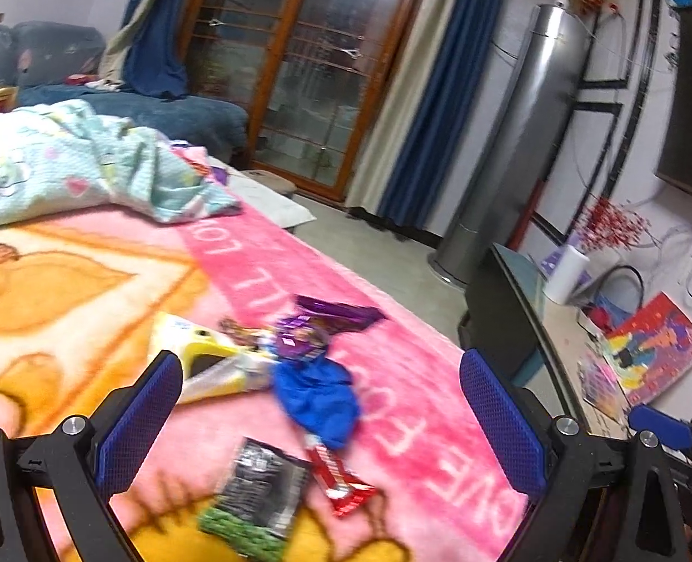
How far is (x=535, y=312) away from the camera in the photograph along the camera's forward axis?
2.988 ft

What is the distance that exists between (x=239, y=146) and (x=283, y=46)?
81.3cm

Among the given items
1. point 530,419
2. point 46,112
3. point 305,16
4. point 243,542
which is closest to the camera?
point 530,419

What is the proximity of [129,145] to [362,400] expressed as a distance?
405 mm

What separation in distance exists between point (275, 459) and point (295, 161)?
2.512 m

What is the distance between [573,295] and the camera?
1097 millimetres

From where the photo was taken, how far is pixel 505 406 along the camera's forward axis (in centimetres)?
8.2

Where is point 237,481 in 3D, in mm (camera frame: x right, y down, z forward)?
(-59, 116, 164)

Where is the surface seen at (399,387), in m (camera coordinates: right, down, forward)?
(0.049, 0.096, 0.296)

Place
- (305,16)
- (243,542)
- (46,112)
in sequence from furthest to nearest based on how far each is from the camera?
(305,16), (46,112), (243,542)

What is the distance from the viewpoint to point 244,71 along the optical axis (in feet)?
6.958

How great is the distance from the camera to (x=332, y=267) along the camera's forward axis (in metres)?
0.439

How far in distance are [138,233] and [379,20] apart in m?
2.409

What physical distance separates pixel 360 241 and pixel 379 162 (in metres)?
0.516

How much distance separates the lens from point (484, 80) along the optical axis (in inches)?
69.79

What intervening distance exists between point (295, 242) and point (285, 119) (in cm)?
221.4

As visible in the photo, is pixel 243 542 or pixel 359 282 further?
pixel 359 282

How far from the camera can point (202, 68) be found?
2125 millimetres

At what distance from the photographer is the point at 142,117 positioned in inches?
51.24

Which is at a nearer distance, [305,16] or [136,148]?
[136,148]

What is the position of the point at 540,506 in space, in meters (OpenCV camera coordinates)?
(0.039, 0.044, 0.048)

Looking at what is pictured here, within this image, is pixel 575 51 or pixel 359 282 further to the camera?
pixel 575 51

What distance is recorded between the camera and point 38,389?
0.148 metres
